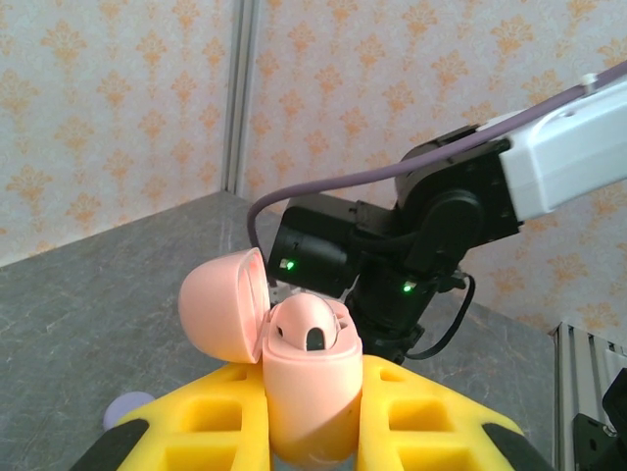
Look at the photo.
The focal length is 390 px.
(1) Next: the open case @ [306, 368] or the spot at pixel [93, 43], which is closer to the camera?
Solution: The open case @ [306, 368]
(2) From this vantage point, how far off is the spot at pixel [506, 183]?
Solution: 8.7 inches
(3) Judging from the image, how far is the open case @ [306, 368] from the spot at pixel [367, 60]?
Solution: 27.6 inches
